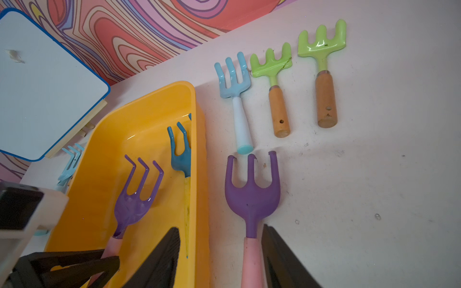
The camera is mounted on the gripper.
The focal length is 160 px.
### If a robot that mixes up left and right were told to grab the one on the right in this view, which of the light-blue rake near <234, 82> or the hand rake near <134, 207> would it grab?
the hand rake

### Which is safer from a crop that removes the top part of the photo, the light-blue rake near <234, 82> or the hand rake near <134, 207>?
the hand rake

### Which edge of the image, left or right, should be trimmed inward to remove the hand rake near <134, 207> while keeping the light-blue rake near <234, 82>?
left

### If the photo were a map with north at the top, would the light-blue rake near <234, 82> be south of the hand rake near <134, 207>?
no

